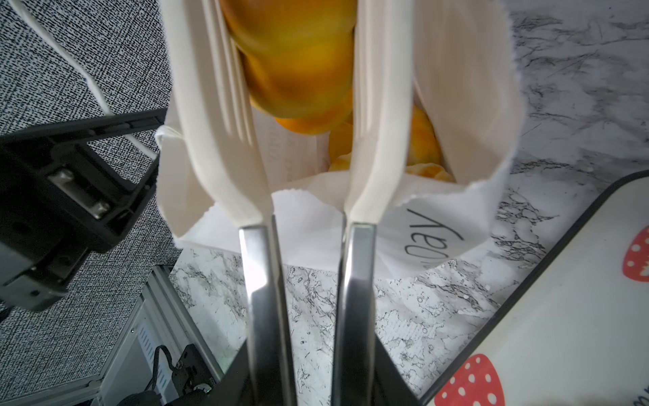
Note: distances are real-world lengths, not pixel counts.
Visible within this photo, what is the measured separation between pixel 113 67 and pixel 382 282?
0.526 m

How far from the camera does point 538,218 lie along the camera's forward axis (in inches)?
9.48

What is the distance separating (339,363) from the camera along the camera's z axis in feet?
0.211

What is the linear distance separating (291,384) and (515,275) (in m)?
0.279

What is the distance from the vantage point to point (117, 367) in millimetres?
522

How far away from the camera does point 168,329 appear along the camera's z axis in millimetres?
473

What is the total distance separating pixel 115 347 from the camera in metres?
0.546

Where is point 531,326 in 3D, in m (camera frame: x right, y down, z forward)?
(0.211, 0.120, 0.220)

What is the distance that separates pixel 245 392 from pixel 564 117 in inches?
14.81

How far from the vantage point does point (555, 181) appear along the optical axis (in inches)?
9.51

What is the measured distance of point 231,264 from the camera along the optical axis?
1.430ft

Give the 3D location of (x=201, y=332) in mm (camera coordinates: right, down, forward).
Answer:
(-213, 243, 428)

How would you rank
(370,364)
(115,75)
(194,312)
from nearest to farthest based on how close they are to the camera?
(370,364), (115,75), (194,312)

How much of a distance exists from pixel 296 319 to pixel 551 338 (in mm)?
288

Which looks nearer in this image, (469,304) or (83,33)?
(469,304)

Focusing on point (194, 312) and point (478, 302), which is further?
point (194, 312)

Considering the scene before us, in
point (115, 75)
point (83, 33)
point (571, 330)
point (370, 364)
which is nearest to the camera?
point (370, 364)

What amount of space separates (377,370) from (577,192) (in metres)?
0.305

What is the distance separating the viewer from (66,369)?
19.57 inches

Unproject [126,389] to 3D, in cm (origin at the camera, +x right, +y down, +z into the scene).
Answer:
(-40.4, 39.2, 48.8)

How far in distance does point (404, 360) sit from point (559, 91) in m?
0.342

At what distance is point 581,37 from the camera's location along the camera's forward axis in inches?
10.34

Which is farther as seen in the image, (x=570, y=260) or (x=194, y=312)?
(x=194, y=312)
